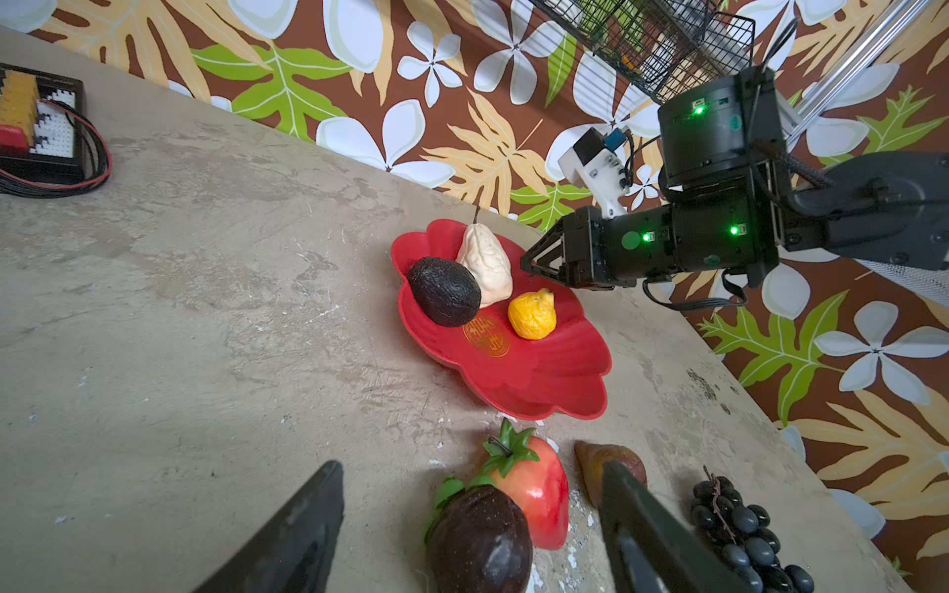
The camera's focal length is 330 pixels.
Is the gripper to the right or left of the red fruit bowl near (535, 377) in the image?
left
Which of the small yellow fruit near (532, 314) and the dark avocado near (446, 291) is the closer one to the gripper's fingertips?
dark avocado
Quick check: if the gripper pushes 100 mm straight ahead, do the fingertips go beyond the red fruit bowl near (535, 377)?
Nope.
Looking at this image, would you say the brownish fruit near (588, 449) sits more than 100 mm from the gripper's fingertips in a direct line?
Yep.
